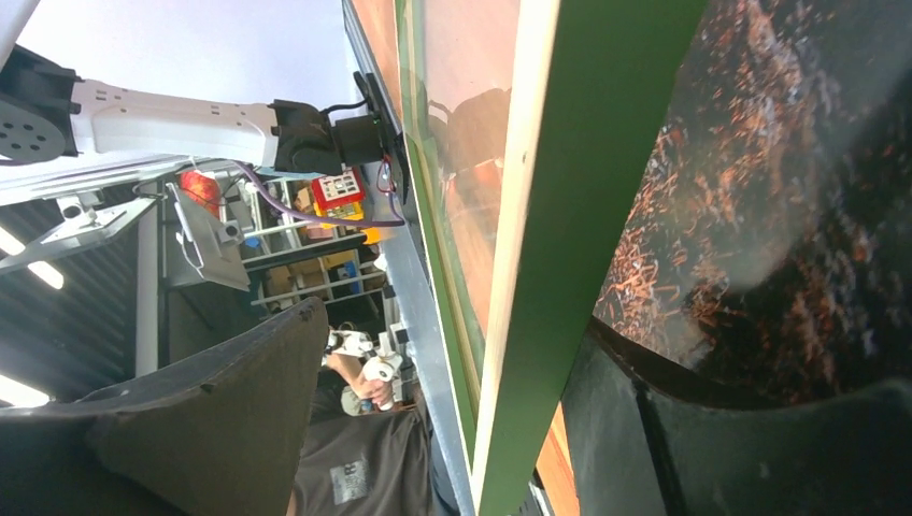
- I need to center on the rail at <582, 161>. Shift left or right?
A. right
B. left
- A
